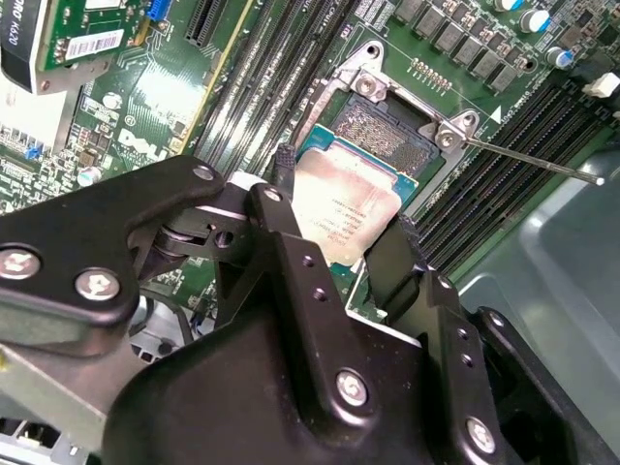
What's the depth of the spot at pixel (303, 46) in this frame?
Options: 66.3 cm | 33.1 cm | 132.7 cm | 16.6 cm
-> 16.6 cm
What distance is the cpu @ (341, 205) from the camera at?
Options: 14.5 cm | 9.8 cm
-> 14.5 cm
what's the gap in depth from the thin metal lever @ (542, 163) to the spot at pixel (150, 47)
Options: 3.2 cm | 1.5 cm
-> 3.2 cm
